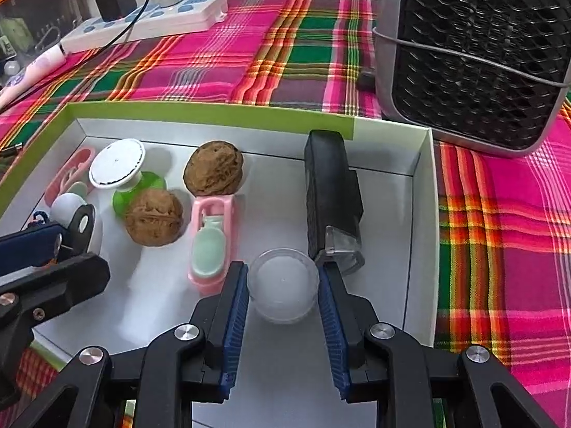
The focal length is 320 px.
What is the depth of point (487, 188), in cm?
15.2
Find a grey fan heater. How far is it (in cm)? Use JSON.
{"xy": [482, 10], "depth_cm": 10.7}
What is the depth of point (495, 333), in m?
0.106
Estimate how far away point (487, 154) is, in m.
0.170
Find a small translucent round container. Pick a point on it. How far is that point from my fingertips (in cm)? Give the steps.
Where the fingertips would meet: at (282, 278), depth: about 12.9 cm
Small translucent round container: at (283, 279), depth: about 11.5 cm
Ahead = object depth - fingertip depth = 11.5 - 12.9 = -1.4 cm
Right of the fingertips: about 0.0 cm
Down from the fingertips: about -0.4 cm
Distance = sqrt(ahead^2 + right^2 + down^2) = sqrt((-1.4)^2 + 0.0^2 + (-0.4)^2) = 1.5 cm
